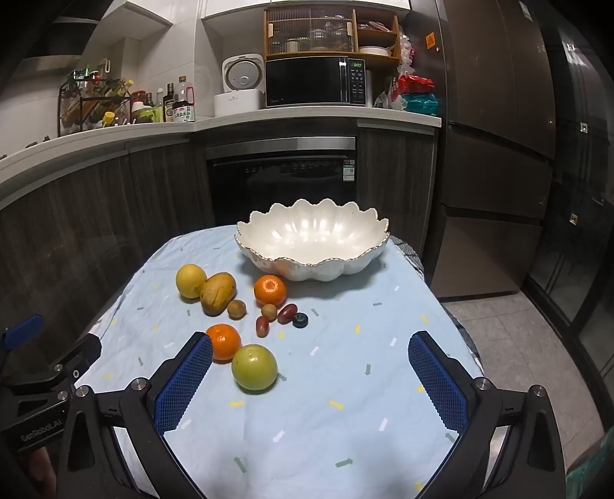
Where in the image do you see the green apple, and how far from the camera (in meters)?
[254, 367], 0.204 meters

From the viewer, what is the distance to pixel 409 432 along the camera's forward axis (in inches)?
6.40

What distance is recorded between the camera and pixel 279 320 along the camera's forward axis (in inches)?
12.00

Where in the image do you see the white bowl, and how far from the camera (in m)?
(313, 240), 0.513 m

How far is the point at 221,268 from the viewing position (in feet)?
1.41

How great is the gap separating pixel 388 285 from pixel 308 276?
0.13 metres

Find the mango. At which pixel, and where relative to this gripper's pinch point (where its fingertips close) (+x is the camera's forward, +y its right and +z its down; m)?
[218, 293], offset (0.195, -0.135, 0.006)

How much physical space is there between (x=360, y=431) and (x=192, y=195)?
92.4 centimetres

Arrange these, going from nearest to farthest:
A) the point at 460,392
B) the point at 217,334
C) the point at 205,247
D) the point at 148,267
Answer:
the point at 460,392 → the point at 217,334 → the point at 148,267 → the point at 205,247

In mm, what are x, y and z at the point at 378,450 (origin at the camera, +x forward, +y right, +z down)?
(152, 60, 163)

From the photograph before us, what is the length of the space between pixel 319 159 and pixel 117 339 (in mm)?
822

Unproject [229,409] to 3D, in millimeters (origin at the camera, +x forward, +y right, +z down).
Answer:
(194, -81, 146)

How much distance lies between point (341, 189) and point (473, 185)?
544mm

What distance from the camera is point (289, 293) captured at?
362 millimetres

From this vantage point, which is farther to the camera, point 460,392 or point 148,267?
point 148,267

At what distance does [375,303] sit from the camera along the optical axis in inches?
13.00

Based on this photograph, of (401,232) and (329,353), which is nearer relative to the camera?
(329,353)

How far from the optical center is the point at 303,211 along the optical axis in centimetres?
54.4

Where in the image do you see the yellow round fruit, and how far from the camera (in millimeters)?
[191, 281], 327 millimeters

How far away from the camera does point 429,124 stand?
0.69 m

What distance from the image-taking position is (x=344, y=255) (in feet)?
1.45
